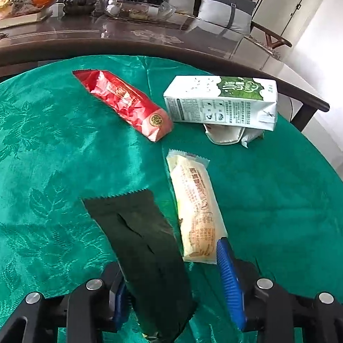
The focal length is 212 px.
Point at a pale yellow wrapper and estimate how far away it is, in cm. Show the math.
Pixel: (198, 212)
Edge pixels: (177, 210), (217, 203)
Size in the image = √((217 - 177)² + (210 - 203)²) = 41 px
Actual size ≈ 2.9 cm
Depth = focal length · actual size / size in the image = 212 · 2.9 / 41 = 15.0 cm
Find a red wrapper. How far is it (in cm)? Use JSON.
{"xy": [123, 101], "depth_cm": 19.0}
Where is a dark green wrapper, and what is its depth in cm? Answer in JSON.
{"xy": [144, 257], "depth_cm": 8.7}
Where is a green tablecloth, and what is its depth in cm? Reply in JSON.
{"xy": [9, 170], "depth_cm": 13.3}
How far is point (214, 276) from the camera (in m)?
0.14
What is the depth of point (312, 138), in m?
1.61
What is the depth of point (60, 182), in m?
0.15
